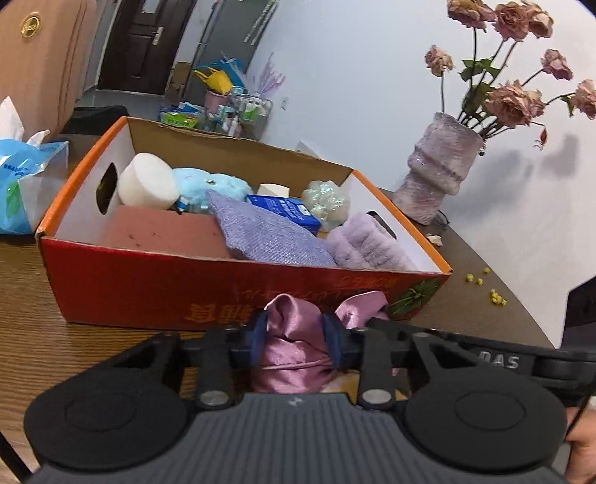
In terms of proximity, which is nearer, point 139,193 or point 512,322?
point 139,193

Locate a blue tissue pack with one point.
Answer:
[15, 188]

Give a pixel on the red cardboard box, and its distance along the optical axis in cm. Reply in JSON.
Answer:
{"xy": [149, 290], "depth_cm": 13.4}

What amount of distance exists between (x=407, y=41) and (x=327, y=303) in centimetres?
113.4

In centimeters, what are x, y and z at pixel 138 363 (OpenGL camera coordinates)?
(-5.2, -3.8, -7.4)

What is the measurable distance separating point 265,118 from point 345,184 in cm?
161.4

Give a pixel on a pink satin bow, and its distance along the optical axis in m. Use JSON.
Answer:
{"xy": [294, 346], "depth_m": 0.140}

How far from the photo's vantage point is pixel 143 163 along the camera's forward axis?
0.22 metres

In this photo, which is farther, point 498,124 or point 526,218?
point 526,218

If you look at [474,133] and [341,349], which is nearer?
[341,349]

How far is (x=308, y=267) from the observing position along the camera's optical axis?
160mm

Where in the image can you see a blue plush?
[212,184]

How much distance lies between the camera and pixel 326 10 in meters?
1.26

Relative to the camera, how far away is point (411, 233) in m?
0.30

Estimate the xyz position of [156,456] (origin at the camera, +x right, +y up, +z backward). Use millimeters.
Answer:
(-26, -39, -36)

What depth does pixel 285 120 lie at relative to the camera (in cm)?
160.4

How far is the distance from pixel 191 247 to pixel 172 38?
14.738ft

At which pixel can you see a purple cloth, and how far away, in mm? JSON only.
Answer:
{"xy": [265, 235], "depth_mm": 195}

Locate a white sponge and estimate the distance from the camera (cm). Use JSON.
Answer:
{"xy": [147, 182], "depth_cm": 21.2}

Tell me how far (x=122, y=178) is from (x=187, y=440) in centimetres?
23.8

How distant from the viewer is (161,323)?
157 millimetres

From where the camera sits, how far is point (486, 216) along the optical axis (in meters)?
0.61

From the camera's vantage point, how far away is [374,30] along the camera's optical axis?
0.95 meters
